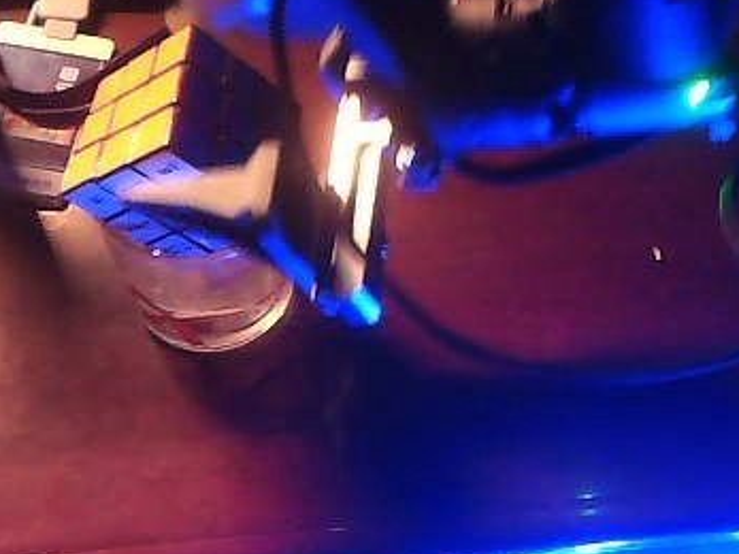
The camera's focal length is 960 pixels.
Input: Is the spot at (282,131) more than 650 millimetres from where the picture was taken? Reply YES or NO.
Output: NO
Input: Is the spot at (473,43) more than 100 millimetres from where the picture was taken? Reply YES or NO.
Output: YES
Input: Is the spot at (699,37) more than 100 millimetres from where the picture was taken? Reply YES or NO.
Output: YES
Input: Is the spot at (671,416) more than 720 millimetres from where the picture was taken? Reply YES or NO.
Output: NO
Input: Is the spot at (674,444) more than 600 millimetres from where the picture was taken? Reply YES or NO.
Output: NO
